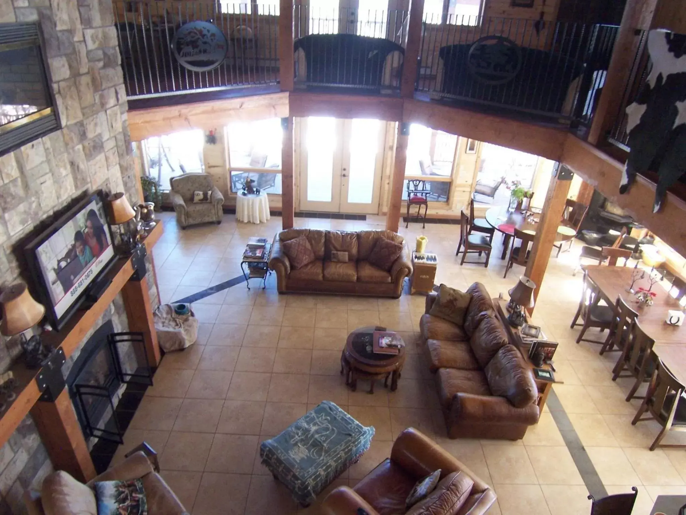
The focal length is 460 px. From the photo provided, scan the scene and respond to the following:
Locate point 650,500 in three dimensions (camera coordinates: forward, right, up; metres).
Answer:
(4.59, 3.07, -2.42)

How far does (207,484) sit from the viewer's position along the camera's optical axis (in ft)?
14.7

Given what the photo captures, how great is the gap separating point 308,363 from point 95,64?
4.07m

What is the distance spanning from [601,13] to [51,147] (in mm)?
8574

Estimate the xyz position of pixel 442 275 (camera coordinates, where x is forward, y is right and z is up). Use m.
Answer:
(8.30, 1.80, -0.32)

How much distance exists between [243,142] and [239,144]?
0.32ft

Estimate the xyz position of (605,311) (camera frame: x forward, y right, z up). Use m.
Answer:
(6.68, 3.82, -0.79)

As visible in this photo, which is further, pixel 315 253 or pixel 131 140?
pixel 315 253

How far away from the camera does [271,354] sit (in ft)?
20.2

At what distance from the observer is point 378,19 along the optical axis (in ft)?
27.9

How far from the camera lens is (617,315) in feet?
20.3

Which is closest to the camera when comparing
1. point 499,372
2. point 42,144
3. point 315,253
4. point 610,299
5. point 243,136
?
point 42,144

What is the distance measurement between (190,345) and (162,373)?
1.82ft

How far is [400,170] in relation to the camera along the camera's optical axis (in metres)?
7.83

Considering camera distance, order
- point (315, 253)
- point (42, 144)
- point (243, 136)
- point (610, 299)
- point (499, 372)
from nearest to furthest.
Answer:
point (42, 144) → point (499, 372) → point (610, 299) → point (315, 253) → point (243, 136)

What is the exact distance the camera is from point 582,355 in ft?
21.5

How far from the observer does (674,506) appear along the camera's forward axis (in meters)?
4.50

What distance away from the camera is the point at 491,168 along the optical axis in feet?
37.8

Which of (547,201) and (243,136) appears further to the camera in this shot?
(243,136)

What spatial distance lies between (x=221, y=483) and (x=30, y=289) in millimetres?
2538

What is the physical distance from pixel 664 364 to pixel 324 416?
3.74 m

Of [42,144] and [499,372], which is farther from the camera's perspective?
[499,372]

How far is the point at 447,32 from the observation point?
24.9 ft
